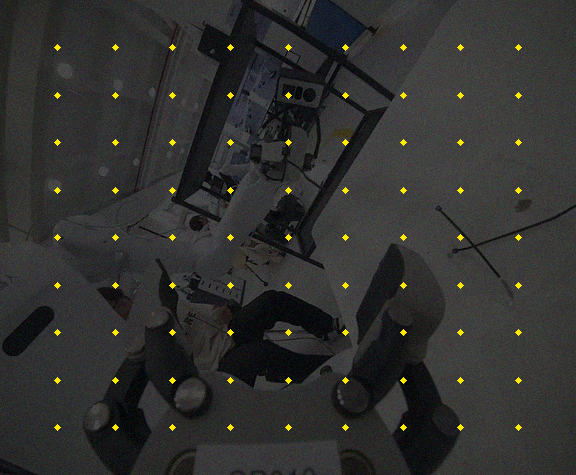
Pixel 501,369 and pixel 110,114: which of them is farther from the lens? pixel 110,114
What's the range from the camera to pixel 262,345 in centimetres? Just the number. 76.1
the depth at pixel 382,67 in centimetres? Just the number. 186.7
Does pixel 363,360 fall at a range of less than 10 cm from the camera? Yep
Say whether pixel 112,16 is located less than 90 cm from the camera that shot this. Nope
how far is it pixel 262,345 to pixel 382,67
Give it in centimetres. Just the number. 239.3
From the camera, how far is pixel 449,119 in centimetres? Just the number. 30.1
